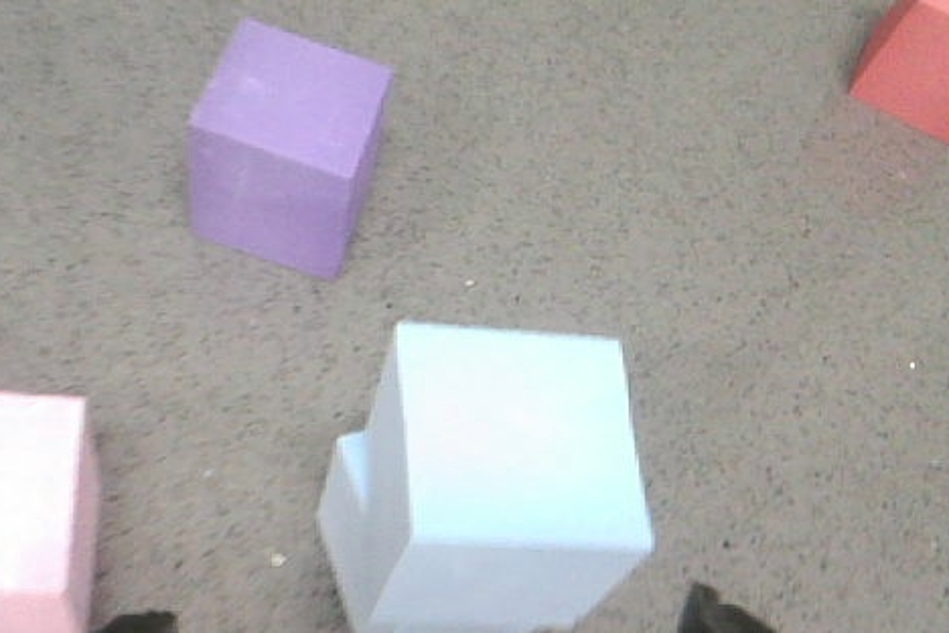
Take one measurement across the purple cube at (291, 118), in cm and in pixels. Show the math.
Physical size ≈ 8.1 cm
Opposite edges: (246, 249), (318, 42)
Apparent size = √((318 − 246)² + (249 − 42)²) = 219 px
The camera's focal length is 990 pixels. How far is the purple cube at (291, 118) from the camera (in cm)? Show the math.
Depth = focal length × physical size ÷ apparent size = 990 × 8.1 ÷ 219 = 36.6 cm
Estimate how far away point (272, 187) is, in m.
0.359
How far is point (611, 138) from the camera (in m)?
0.472
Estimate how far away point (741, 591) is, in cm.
36.9
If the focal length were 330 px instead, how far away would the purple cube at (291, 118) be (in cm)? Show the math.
Depth = focal length × physical size ÷ apparent size = 330 × 8.1 ÷ 219 = 12.2 cm
